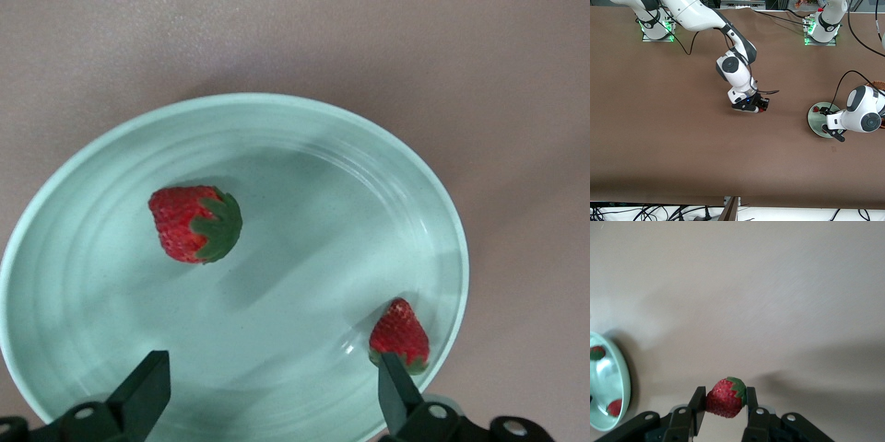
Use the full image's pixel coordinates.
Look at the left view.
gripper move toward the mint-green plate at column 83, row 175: 6.3 centimetres to the left, then 8.3 centimetres up, then 3.5 centimetres back
